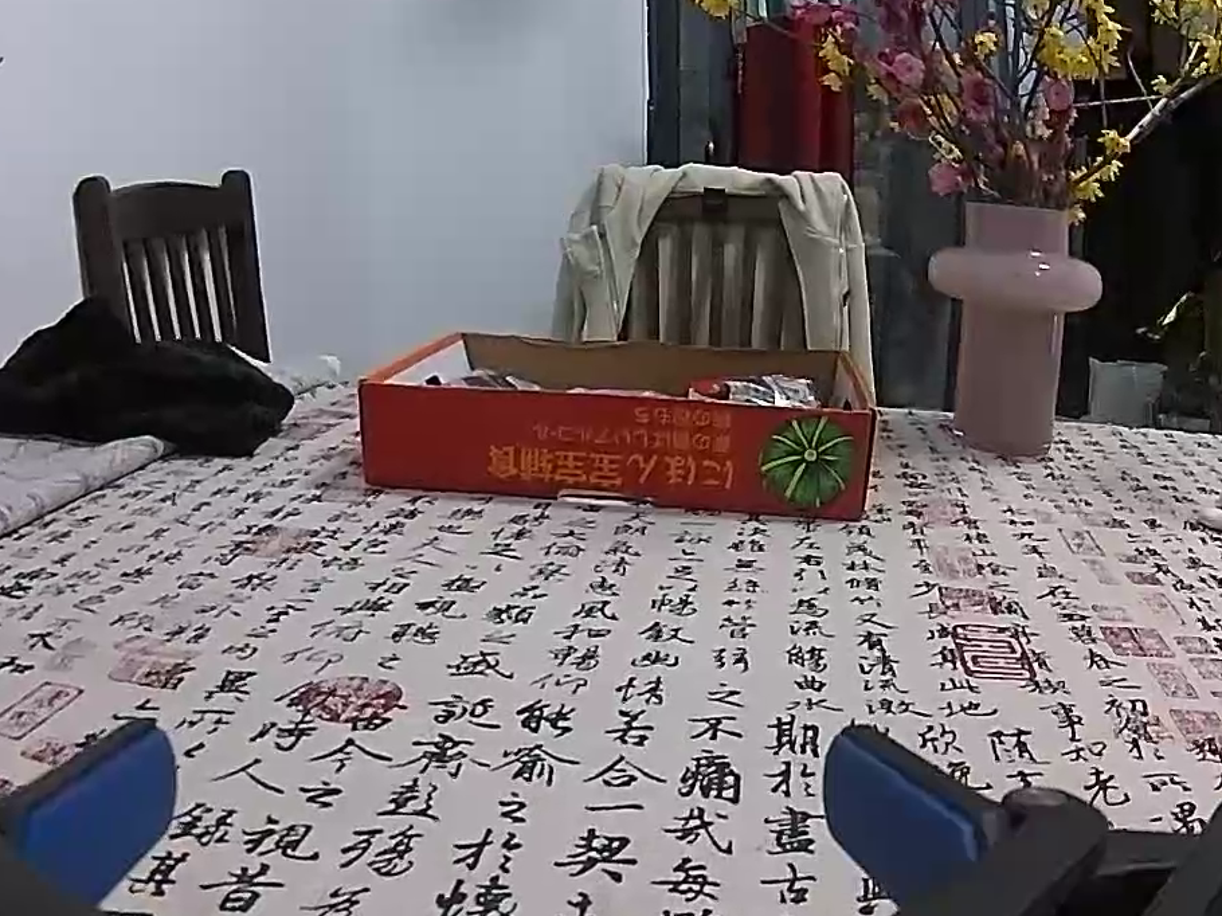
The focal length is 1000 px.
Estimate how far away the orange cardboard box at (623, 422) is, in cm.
61.2
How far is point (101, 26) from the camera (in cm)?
109.3
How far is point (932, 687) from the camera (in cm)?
37.9
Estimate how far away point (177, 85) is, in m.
1.285
